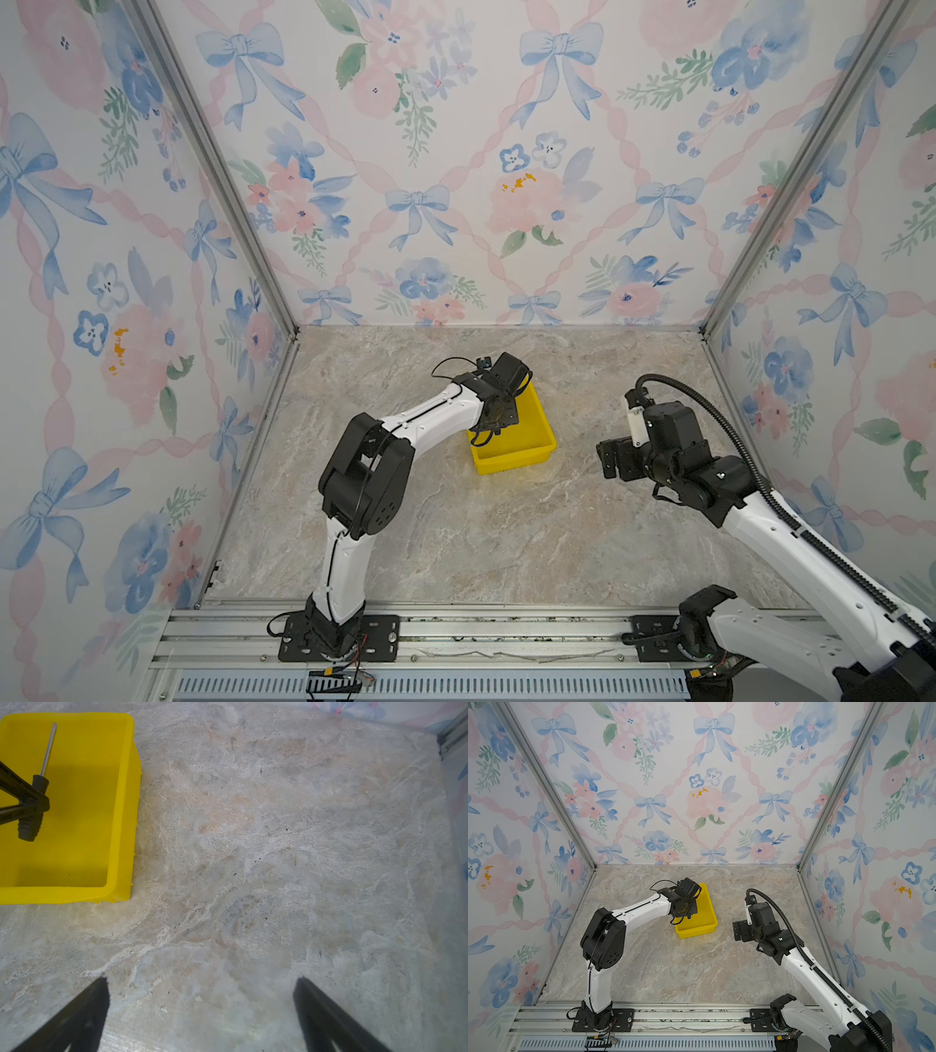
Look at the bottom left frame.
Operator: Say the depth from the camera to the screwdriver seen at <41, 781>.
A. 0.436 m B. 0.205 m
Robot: B.
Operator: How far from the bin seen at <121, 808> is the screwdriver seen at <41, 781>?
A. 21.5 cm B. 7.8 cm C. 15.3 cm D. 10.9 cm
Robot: D.
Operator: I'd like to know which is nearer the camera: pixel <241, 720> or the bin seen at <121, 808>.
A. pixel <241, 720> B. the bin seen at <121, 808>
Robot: B.
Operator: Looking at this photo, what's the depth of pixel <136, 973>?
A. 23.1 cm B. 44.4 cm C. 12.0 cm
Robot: A.
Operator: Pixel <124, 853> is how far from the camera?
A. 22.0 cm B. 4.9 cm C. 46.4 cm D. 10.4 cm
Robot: A.
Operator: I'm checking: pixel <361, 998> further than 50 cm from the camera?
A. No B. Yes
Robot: A.
